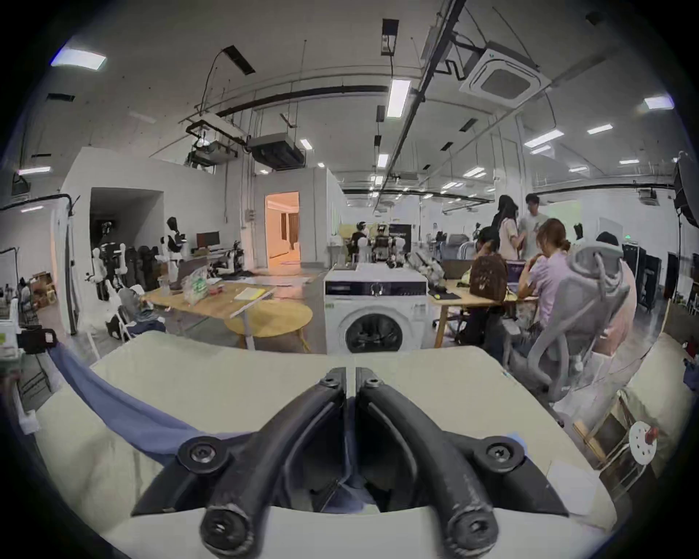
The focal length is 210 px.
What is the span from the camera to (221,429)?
0.422 m

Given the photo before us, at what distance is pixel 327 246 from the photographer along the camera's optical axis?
19.339 feet

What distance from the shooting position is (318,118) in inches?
212.36

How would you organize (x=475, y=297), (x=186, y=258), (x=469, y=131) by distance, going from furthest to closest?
1. (x=469, y=131)
2. (x=186, y=258)
3. (x=475, y=297)

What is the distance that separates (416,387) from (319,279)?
13.863ft

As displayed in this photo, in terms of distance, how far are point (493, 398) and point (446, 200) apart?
25.795 ft

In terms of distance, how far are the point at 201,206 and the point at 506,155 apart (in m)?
8.559

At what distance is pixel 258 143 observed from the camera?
3.919 m

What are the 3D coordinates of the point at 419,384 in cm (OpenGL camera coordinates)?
(25.5, -38.1, -66.6)

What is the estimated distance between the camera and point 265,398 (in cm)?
59.3

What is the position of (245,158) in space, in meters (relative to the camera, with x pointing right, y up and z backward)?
(-3.009, 3.515, -4.827)

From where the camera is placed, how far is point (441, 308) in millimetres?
1149

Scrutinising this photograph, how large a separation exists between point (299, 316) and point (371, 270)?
29.73 inches

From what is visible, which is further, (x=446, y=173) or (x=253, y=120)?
(x=446, y=173)

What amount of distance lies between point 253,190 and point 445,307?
20.448 ft

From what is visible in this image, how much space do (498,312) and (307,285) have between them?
362.8 cm

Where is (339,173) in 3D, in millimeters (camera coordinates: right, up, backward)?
(-396, 4100, -7309)

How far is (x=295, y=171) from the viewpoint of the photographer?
5402mm

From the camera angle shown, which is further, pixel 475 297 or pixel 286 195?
pixel 286 195

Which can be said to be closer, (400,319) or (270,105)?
(400,319)

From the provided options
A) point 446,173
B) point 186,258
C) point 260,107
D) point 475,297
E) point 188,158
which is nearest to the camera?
point 475,297

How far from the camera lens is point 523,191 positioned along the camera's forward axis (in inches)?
163.46

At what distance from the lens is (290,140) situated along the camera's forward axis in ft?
13.781
